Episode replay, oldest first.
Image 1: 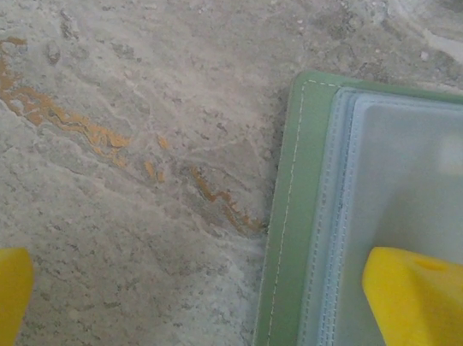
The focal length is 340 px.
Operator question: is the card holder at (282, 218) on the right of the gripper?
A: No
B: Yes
B
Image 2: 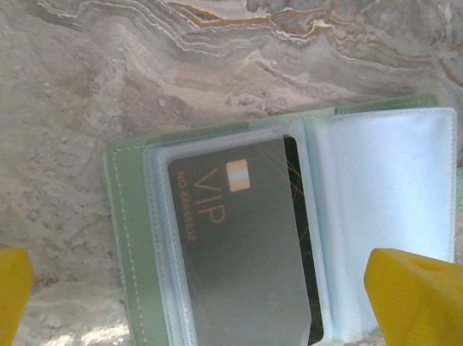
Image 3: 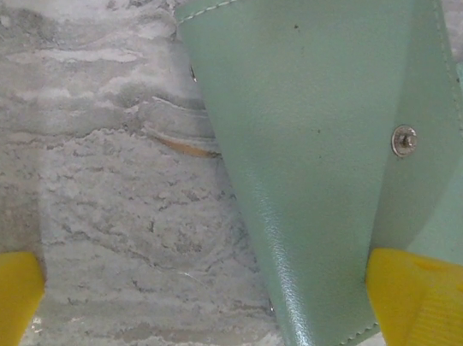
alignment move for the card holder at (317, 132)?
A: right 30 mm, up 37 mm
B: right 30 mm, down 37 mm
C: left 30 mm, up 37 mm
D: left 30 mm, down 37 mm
A
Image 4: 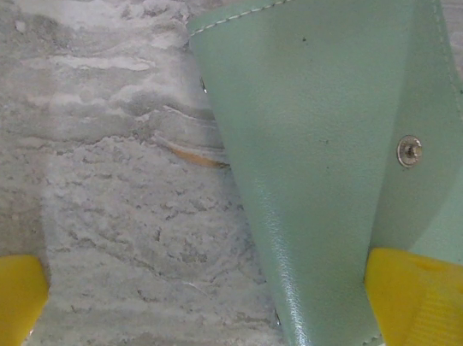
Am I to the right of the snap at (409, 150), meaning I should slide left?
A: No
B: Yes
A
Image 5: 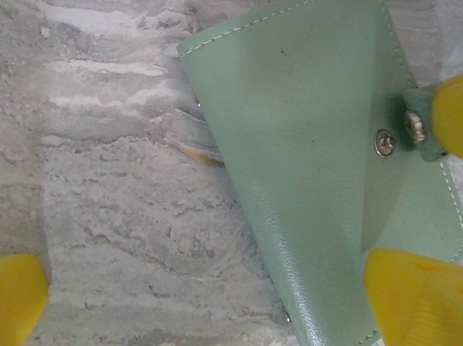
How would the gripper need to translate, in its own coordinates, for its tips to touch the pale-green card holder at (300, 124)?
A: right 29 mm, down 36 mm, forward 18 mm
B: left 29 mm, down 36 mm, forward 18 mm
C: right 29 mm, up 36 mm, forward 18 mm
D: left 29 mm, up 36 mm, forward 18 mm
C
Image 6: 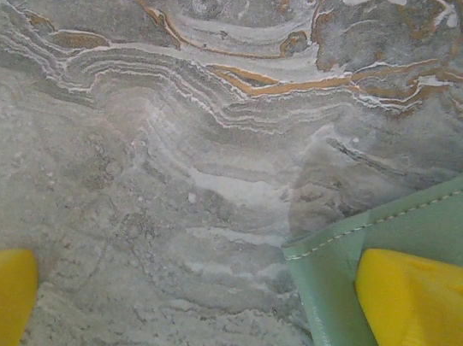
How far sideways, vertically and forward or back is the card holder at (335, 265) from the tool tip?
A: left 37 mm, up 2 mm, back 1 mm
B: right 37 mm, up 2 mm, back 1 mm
B
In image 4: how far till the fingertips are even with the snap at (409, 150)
12 mm
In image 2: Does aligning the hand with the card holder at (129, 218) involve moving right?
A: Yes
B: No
B
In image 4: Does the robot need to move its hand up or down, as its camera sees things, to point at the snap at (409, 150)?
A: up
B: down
A
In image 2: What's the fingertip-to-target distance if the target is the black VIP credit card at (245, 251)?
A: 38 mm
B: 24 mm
A
